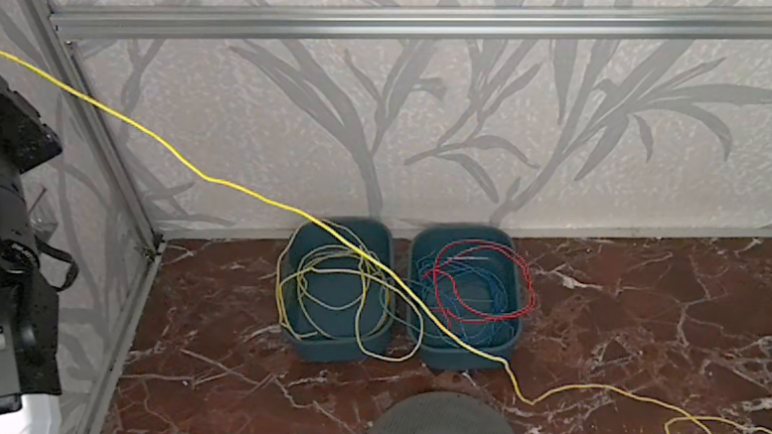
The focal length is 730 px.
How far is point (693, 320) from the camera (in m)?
1.126
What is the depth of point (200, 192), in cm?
120.8
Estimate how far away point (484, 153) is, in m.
1.166
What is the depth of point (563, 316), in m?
1.133
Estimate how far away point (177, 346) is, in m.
1.097
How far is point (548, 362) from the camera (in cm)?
107.9
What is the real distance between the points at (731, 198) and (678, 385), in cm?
38.6
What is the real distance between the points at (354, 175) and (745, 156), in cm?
63.1
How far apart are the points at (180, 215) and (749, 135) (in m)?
0.943
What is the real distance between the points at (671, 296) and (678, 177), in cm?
20.4
